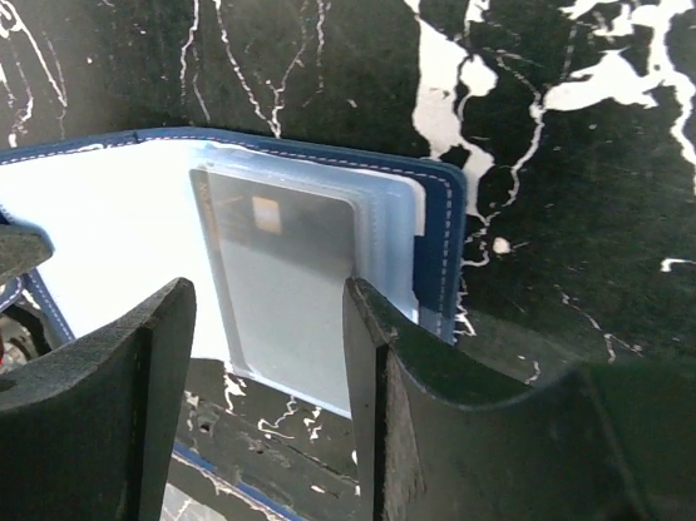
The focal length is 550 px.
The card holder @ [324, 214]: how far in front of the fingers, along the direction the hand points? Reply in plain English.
0.5 inches forward.
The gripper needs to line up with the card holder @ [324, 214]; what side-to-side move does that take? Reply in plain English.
Probably 0.6 inches to the right.
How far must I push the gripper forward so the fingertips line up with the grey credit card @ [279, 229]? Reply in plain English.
Still 0.7 inches.
